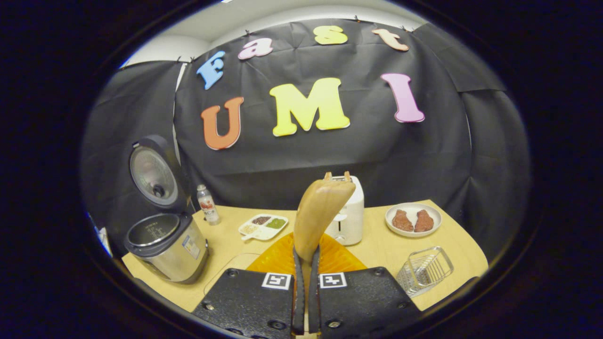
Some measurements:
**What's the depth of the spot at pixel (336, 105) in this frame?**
That's 60.5 cm.

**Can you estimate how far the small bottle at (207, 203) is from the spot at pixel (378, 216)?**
About 67.3 cm apart.

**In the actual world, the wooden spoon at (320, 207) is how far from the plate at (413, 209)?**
Around 57.1 cm, point to point.

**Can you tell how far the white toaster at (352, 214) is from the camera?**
That's 33.7 cm.

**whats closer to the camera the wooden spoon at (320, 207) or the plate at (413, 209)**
Pretty sure it's the wooden spoon.

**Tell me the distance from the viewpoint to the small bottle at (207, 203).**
The small bottle at (207, 203) sits about 52.2 cm away.

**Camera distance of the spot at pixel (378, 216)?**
About 49.3 cm from the camera.

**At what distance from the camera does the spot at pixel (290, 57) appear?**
I'd say 59.0 cm.

